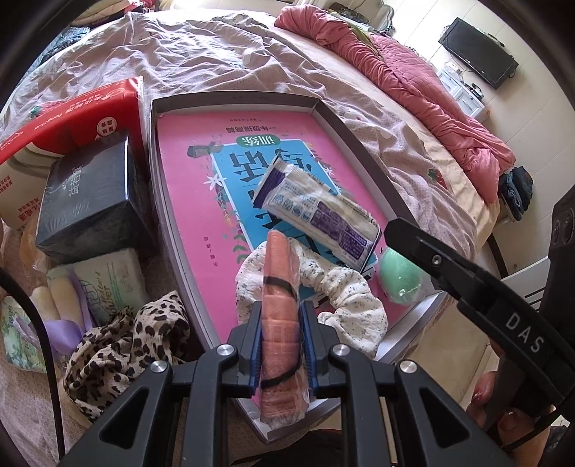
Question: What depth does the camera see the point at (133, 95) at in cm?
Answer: 9.8

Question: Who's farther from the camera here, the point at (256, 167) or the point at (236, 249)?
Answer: point at (256, 167)

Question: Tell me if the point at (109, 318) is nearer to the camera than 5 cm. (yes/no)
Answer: no

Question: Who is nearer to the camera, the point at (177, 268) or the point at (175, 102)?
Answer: point at (177, 268)

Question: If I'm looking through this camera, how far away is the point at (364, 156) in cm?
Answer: 23.6

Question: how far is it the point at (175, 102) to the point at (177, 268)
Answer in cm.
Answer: 18.9

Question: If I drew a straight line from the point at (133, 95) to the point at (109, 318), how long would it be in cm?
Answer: 15.2

